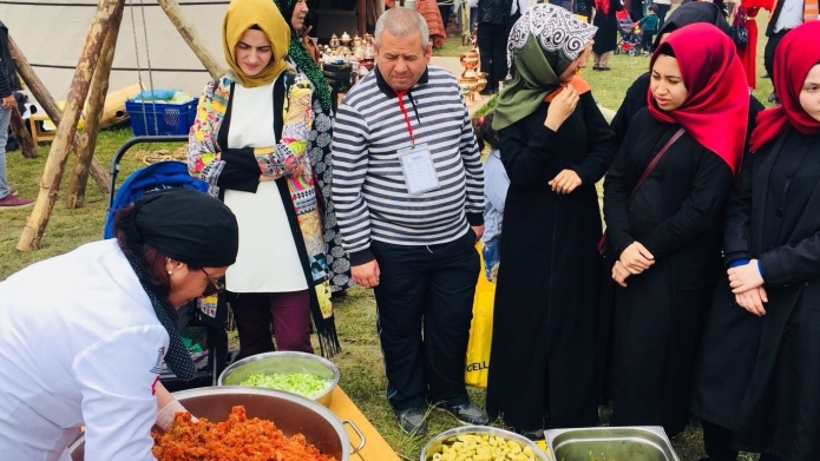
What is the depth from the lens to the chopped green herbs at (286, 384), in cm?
294.5
